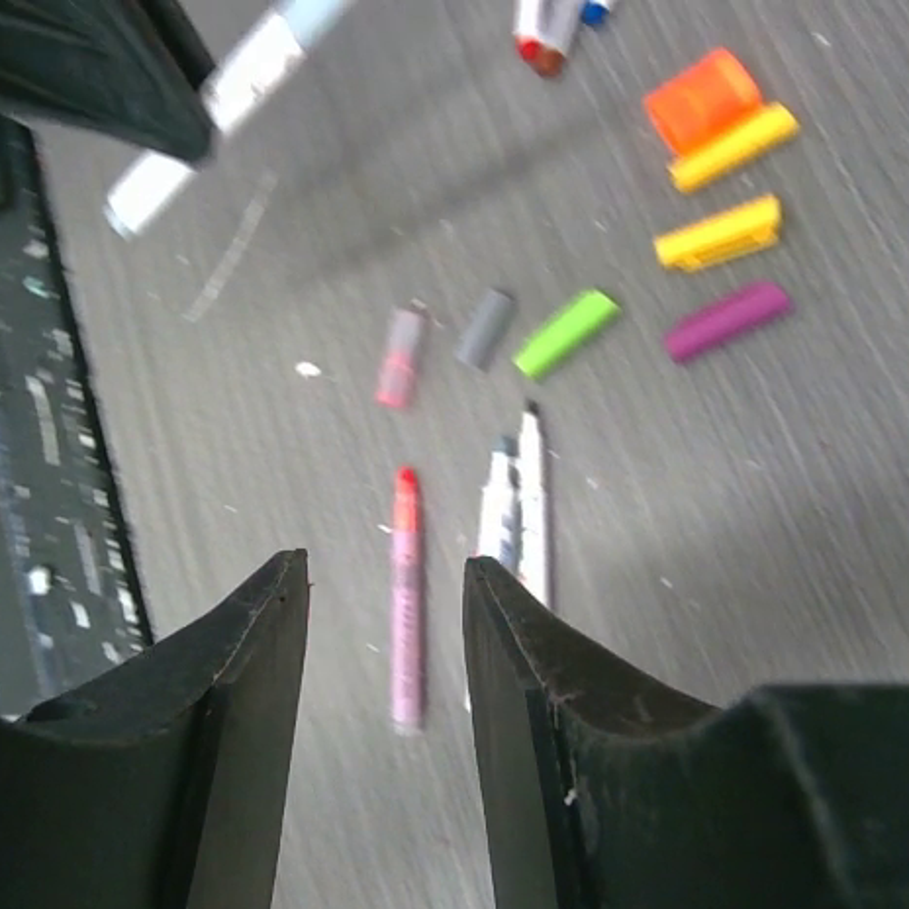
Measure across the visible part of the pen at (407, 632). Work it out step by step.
Real size ~ 10.6 cm
Edges: (407, 467), (407, 733)
Size in pixels = 733 - 467 = 266 px
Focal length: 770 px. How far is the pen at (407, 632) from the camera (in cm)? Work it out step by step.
Distance from the camera = focal length * real size / size in pixels = 770 * 10.6 / 266 = 30.7 cm
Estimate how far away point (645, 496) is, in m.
0.281
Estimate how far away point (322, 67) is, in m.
0.350
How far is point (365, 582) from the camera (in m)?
0.322
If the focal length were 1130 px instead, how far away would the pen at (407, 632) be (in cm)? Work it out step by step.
Distance from the camera = focal length * real size / size in pixels = 1130 * 10.6 / 266 = 45.0 cm
